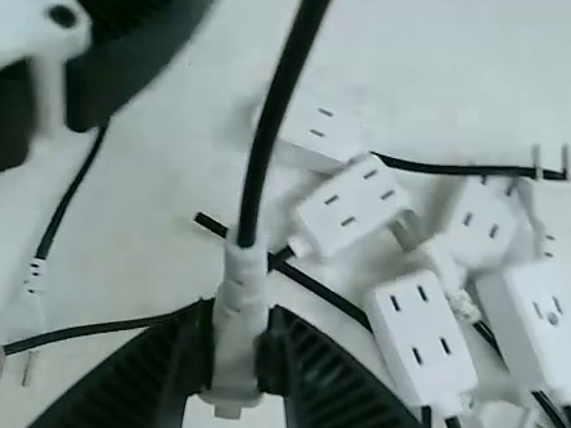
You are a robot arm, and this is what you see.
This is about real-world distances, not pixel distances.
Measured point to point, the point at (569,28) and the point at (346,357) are 29 centimeters apart.
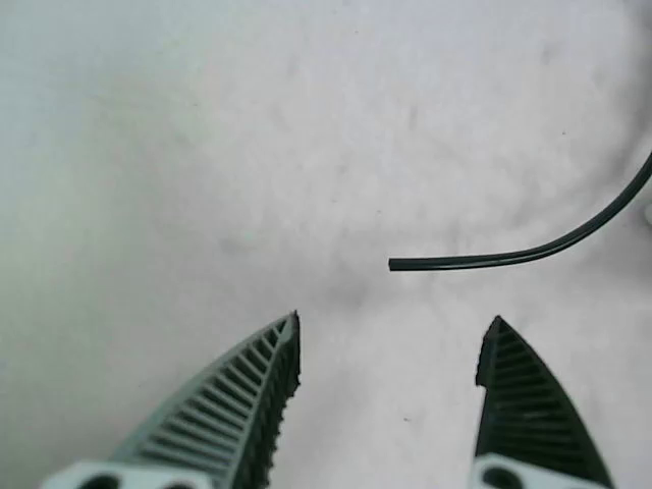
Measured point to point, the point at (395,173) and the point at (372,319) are 5 centimeters apart.
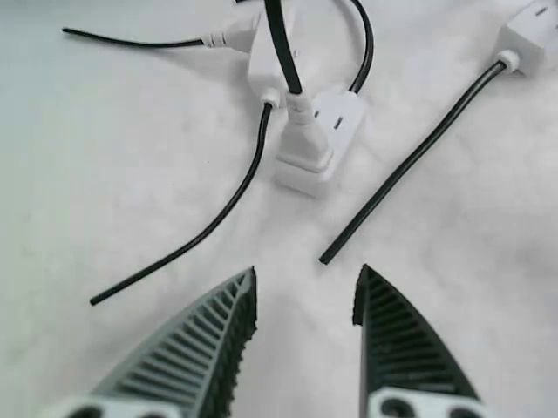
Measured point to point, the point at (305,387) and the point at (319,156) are 10 centimeters apart.
